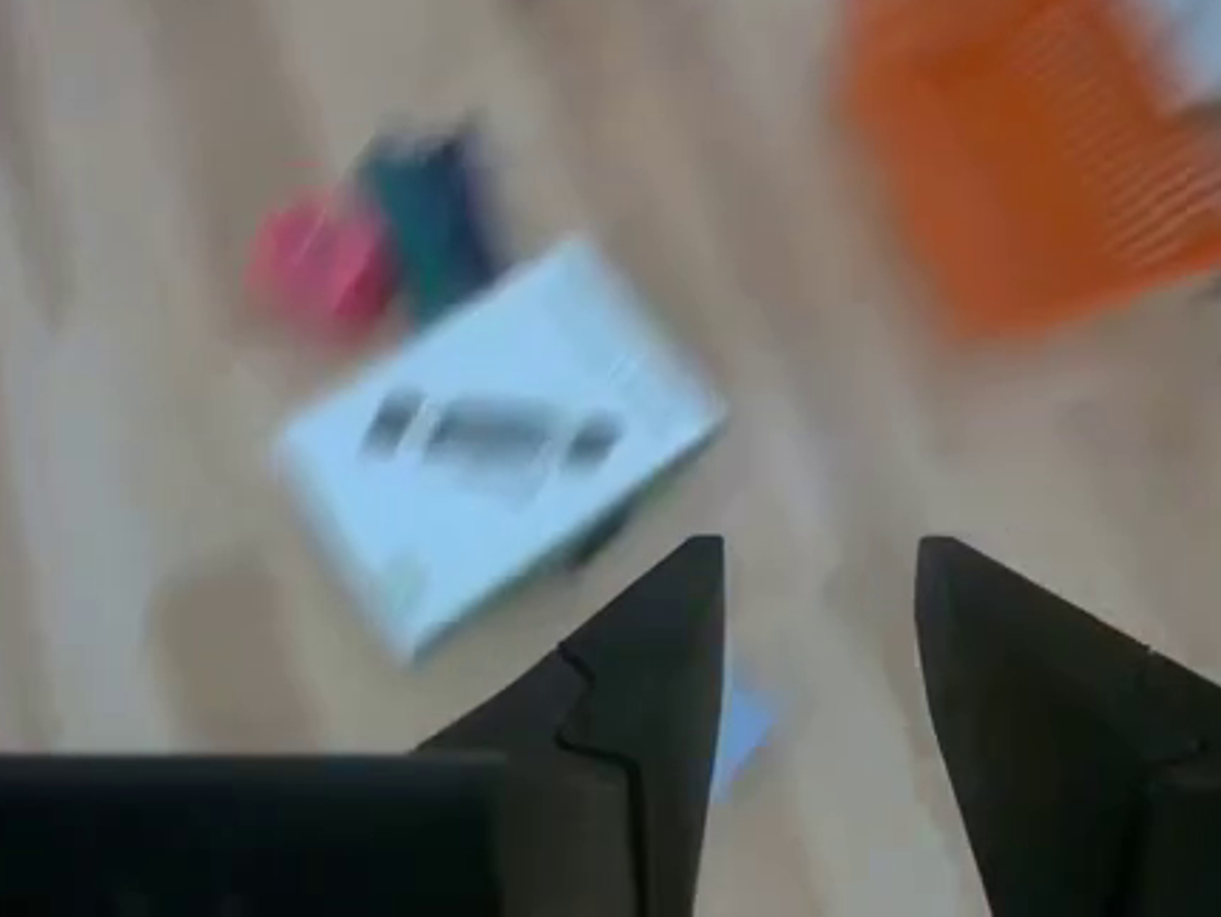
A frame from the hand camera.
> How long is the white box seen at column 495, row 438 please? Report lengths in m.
0.121 m
